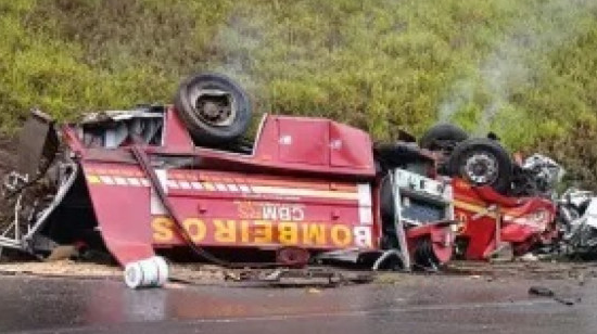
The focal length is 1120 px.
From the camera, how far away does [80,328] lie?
23.9 ft

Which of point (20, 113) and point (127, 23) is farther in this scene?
point (127, 23)

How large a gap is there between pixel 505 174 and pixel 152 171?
5.71 metres

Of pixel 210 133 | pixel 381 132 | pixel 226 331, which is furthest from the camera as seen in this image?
pixel 381 132

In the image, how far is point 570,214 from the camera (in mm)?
16816

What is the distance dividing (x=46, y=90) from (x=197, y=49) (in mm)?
3902

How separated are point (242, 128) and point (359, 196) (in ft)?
5.16

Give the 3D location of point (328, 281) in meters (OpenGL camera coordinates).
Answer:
(0.30, -1.14, -11.13)

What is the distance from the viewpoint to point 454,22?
24537 millimetres

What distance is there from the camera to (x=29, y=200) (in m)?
12.8

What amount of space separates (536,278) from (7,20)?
32.6ft

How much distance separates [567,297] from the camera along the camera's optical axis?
10.7m

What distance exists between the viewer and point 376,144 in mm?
13732

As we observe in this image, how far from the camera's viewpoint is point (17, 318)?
299 inches

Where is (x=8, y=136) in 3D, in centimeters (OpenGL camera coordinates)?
(-390, 42, -1503)

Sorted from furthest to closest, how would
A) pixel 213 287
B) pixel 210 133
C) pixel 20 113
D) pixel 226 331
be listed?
pixel 20 113 > pixel 210 133 > pixel 213 287 > pixel 226 331

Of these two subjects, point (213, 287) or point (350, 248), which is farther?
point (350, 248)

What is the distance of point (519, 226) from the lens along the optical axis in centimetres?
1581

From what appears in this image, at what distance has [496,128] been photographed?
20.4 meters

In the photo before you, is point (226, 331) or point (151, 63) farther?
point (151, 63)

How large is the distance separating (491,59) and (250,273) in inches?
517

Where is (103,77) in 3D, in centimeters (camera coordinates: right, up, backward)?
(-306, 141, -1761)

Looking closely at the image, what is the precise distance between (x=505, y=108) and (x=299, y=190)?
9.69m
